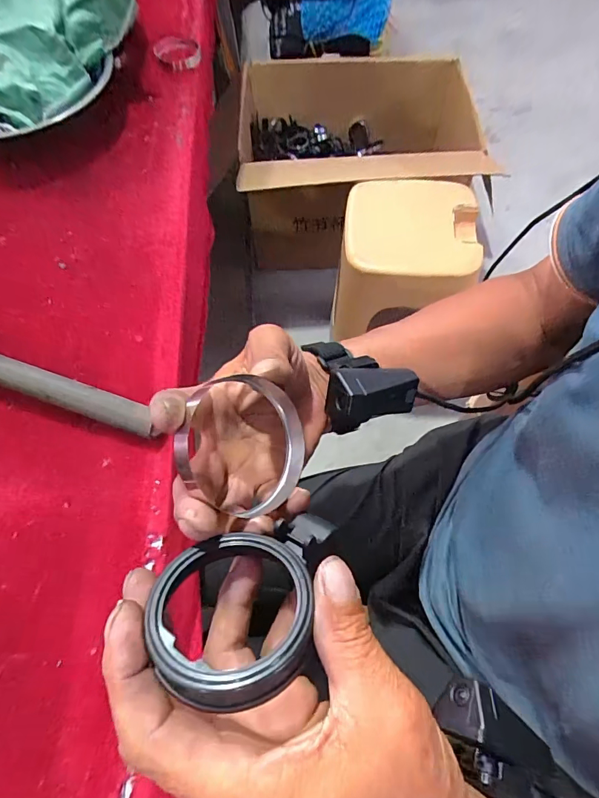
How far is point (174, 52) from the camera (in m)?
0.644
